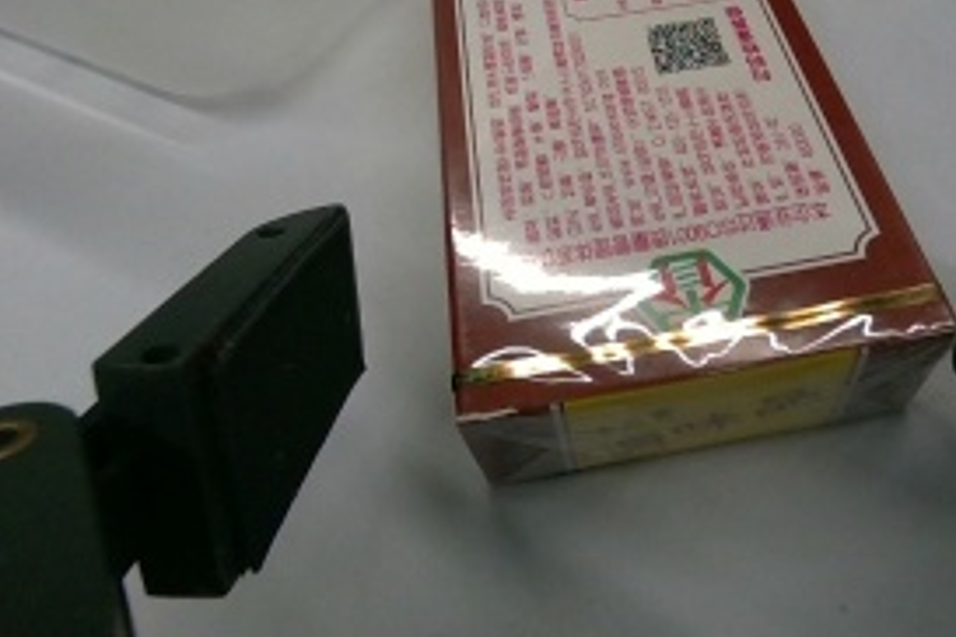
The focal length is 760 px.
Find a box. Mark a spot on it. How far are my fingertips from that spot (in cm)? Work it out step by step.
Where the fingertips would meet: pixel (650, 260), depth ≈ 11.2 cm
Box: pixel (646, 131), depth ≈ 10.8 cm
Forward = object depth - fingertip depth = 10.8 - 11.2 = -0.4 cm
Right of the fingertips ≈ -0.1 cm
Down from the fingertips ≈ -1.9 cm
Straight-line distance = √(forward² + right² + down²) = √((-0.4)² + (-0.1)² + (-1.9)²) = 1.9 cm
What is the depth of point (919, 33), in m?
0.150
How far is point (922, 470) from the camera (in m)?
0.101
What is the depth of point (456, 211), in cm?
10.2
